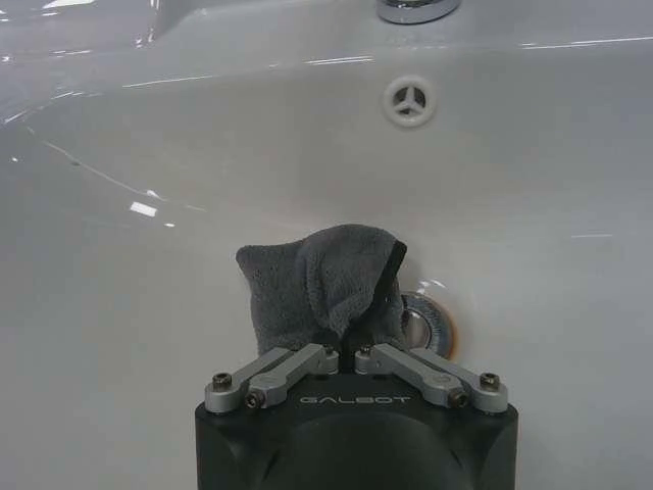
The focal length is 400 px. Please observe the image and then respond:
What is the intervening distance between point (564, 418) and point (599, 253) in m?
0.091

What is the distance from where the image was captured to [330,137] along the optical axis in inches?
9.45

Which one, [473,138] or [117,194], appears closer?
[473,138]

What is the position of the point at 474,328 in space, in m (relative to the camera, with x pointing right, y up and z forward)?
(0.090, -0.047, 0.230)

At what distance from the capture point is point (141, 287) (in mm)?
272

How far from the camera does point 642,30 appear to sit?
0.587 feet

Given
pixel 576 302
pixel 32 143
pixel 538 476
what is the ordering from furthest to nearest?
pixel 32 143 → pixel 576 302 → pixel 538 476

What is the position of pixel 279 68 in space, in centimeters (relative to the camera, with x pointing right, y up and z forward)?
(-2.4, 10.2, 22.6)

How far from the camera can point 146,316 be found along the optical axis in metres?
0.267

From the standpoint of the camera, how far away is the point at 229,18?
271 mm

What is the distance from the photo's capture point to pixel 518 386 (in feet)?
0.677

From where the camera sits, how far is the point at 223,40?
0.839 feet

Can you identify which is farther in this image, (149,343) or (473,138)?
(149,343)

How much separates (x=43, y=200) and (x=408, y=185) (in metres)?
0.239

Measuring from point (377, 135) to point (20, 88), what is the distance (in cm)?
23.8

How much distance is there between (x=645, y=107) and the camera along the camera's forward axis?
189 millimetres

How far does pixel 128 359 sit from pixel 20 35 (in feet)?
0.855
